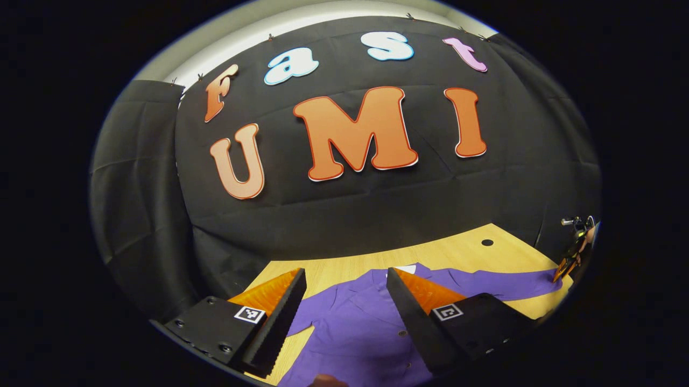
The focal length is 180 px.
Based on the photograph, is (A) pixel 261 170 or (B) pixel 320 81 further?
(A) pixel 261 170

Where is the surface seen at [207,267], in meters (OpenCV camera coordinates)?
(-0.836, 0.481, 0.728)

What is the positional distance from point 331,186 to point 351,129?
0.243 metres

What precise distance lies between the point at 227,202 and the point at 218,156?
10.30 inches

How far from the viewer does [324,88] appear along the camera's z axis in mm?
497

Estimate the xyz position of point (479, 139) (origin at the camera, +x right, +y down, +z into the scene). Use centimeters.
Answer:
(54.6, -27.1, 48.9)

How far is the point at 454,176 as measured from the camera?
1.859ft

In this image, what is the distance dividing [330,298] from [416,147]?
2.163ft

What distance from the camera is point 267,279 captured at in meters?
0.642

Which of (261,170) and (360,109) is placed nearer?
(360,109)

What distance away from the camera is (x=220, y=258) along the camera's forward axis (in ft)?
2.576

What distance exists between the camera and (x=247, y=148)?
0.605m

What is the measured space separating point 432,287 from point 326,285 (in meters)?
0.567

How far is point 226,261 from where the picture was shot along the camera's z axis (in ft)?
2.628

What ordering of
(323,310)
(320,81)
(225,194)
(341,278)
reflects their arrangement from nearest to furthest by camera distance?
(323,310)
(320,81)
(341,278)
(225,194)

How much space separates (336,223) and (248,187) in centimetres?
42.5

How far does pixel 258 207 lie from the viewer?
707mm

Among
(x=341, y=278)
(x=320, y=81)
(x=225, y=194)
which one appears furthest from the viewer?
(x=225, y=194)

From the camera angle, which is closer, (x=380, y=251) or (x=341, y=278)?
(x=341, y=278)

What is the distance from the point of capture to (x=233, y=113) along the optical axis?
0.558 metres

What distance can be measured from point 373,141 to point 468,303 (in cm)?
57.1

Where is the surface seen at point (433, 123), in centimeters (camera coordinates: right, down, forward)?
(32.2, -30.7, 50.1)

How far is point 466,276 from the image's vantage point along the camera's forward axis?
1.318 ft
